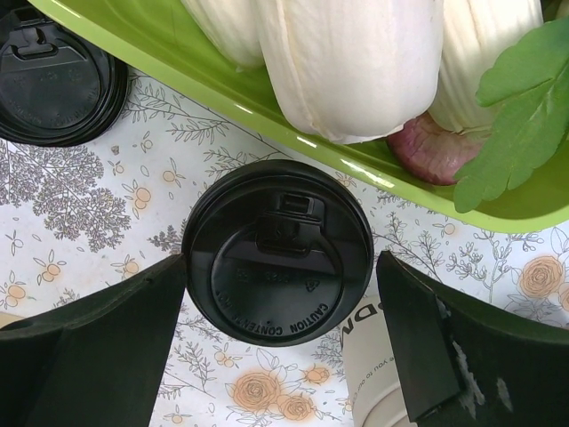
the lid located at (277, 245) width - 7.7 cm
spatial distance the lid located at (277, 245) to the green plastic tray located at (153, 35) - 17.2 cm
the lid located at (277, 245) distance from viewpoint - 14.1 cm
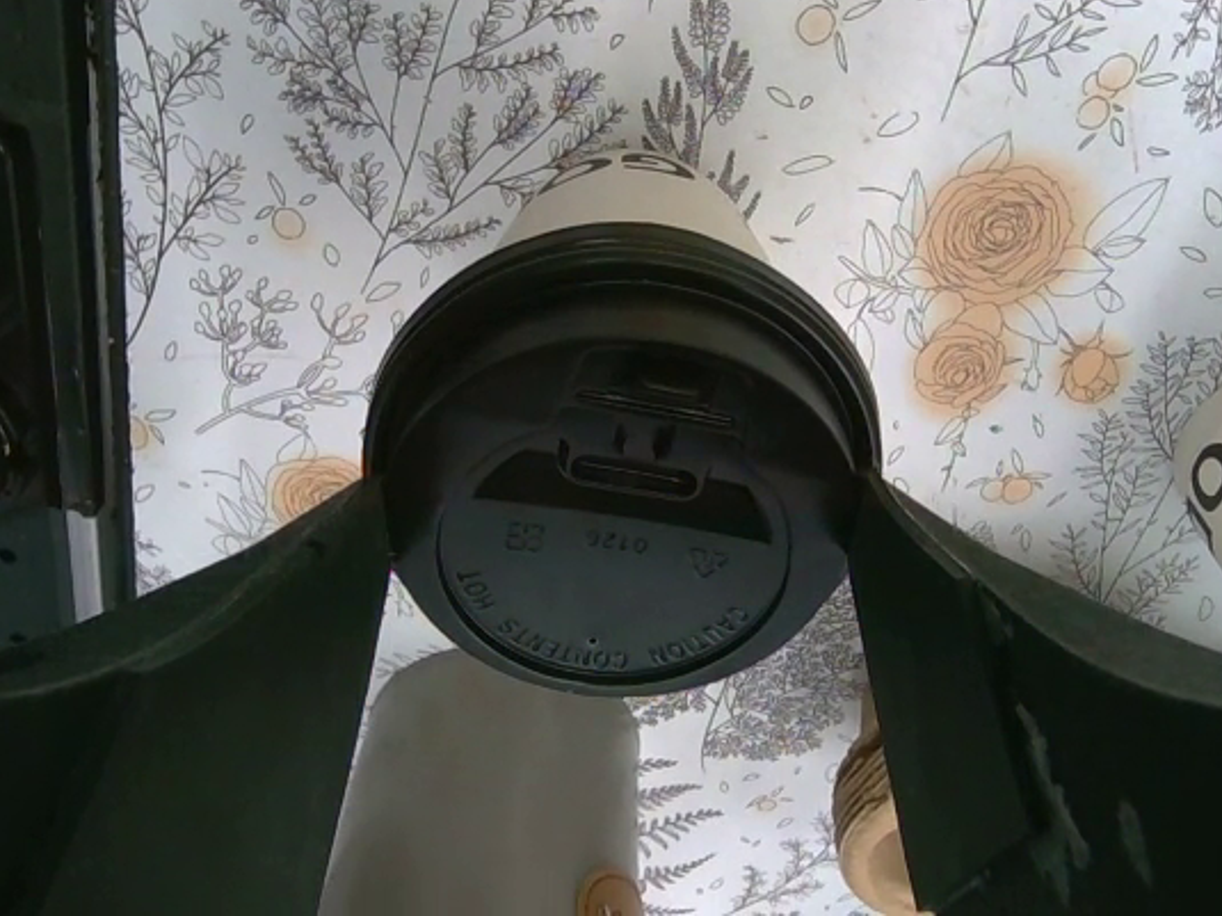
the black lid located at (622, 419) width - 7.7 cm
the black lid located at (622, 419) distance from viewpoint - 13.1 cm
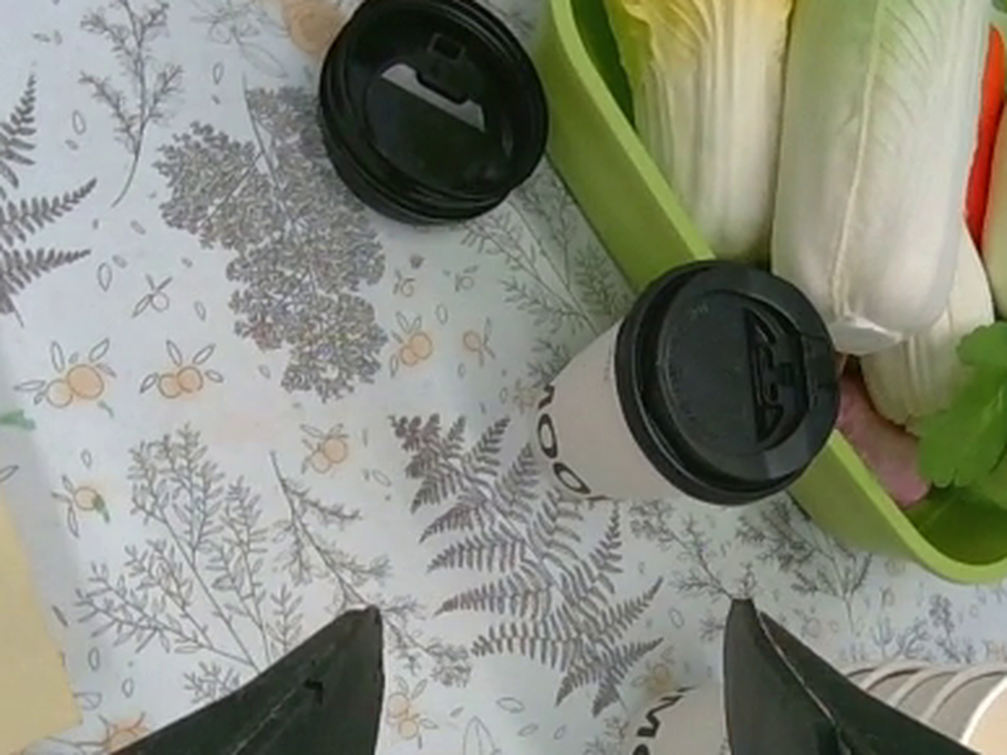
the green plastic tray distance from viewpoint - 49.6 cm
